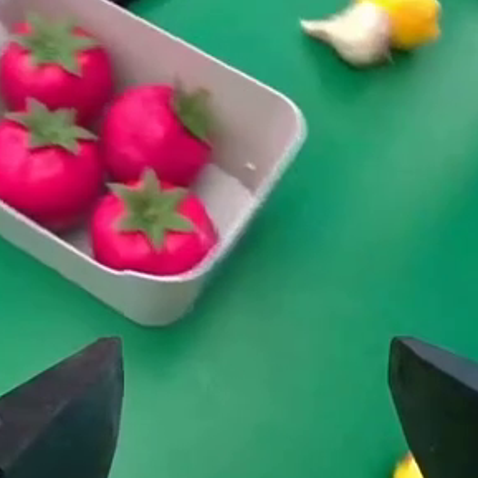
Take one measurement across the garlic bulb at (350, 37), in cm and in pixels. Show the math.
True size ≈ 4.3 cm
Opposite edges: (342, 12), (360, 65)
Size in pixels = √((360 − 342)² + (65 − 12)²) = 56 px
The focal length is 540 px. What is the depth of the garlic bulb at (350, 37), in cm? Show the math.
Depth = focal length × true size / size in pixels = 540 × 4.3 / 56 = 41.5 cm
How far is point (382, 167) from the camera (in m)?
0.395
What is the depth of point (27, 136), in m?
0.284
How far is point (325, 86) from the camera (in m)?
0.426
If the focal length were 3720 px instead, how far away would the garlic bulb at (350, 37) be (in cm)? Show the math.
Depth = focal length × true size / size in pixels = 3720 × 4.3 / 56 = 285.6 cm
